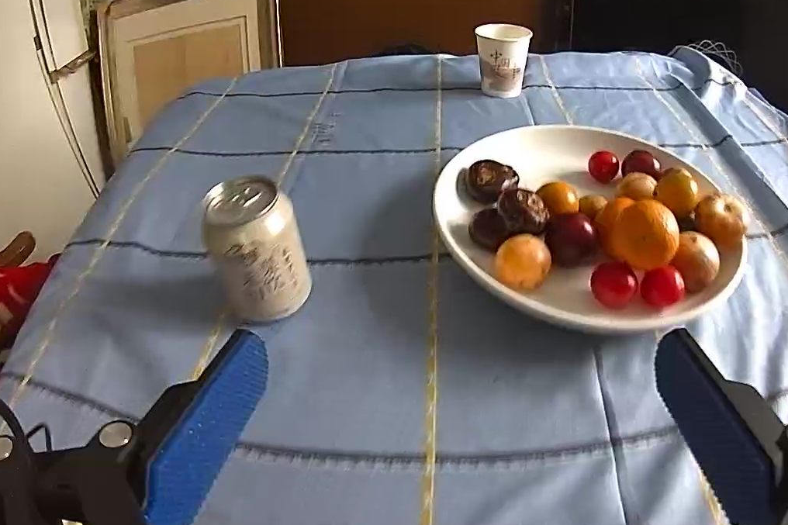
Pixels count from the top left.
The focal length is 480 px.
**How far away from the viewer does the drink can at (256, 248) sit?**
That's 27.3 centimetres.

**Find the depth of the paper cup at (502, 58).**
The camera is 57.6 centimetres from the paper cup at (502, 58).

**Tell me how far into the scene the white plate at (460, 188) sits, measured from the camera.**
It's roughly 40.2 centimetres from the lens.

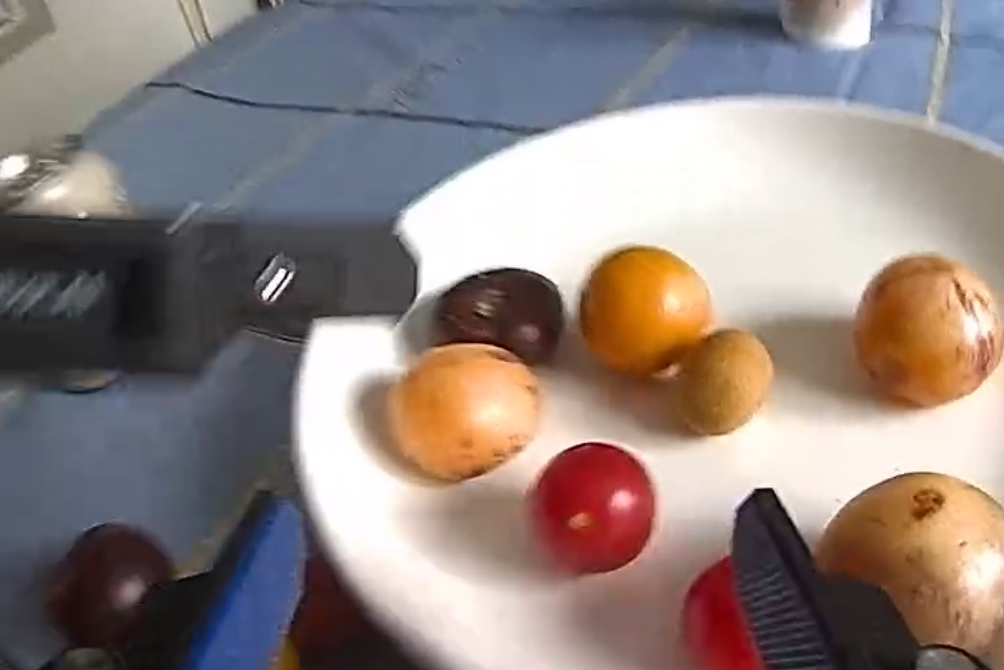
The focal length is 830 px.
**How far away from the viewer does the white plate at (787, 184) sit?**
That's 30.5 centimetres.

**Find the depth of the dark purple fruit at (504, 315).**
The camera is 25.1 centimetres from the dark purple fruit at (504, 315).

**Tell me how far into the scene the red fruit at (591, 508) sits, measured from the camera.**
It's roughly 18.1 centimetres from the lens.

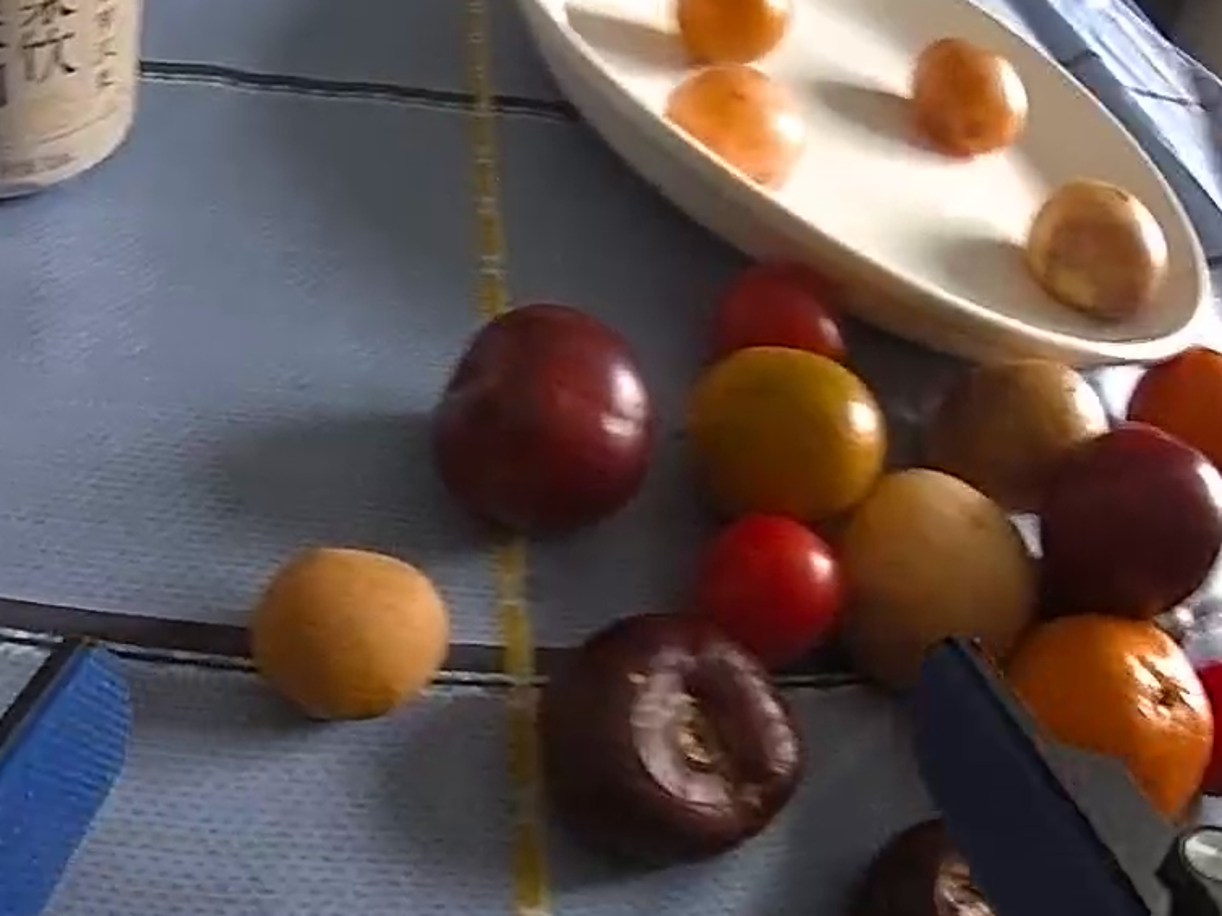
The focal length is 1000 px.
**How far away from the viewer does the small tan fruit at (348, 633) sit?**
That's 13.7 centimetres.

**Find the depth of the mangosteen at (672, 735).**
The camera is 14.2 centimetres from the mangosteen at (672, 735).

